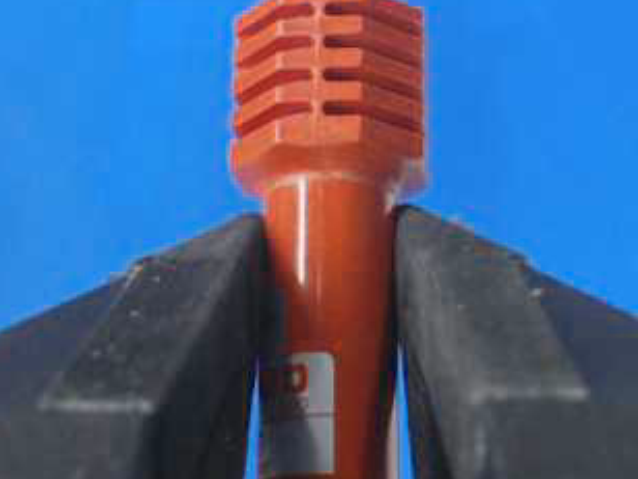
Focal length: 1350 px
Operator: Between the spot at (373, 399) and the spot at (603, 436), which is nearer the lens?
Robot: the spot at (603, 436)
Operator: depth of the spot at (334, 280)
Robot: ~15.0 cm
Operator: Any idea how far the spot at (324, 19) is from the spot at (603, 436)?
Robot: ~8.3 cm
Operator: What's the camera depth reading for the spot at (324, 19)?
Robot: ~15.3 cm
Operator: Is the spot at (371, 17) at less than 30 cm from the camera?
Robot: yes
